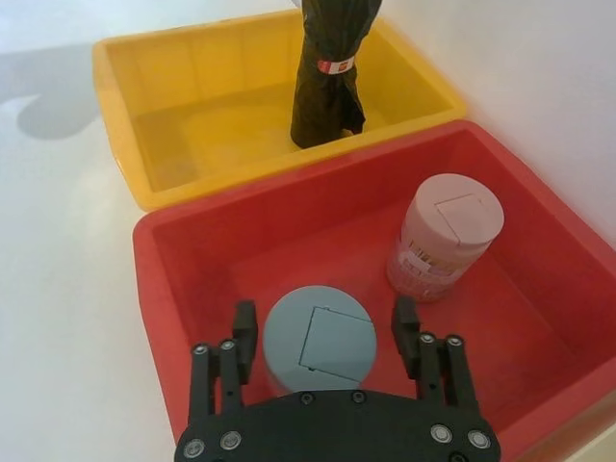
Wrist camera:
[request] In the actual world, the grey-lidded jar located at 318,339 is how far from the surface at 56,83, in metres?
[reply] 0.366 m
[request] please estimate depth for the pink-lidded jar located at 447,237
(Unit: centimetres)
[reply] 19.4 cm
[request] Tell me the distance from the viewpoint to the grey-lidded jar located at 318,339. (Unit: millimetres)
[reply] 157 mm
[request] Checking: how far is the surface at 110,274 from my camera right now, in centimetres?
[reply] 25.8 cm
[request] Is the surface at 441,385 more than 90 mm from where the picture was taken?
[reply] Yes
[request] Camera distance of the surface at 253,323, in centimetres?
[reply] 16.3 cm
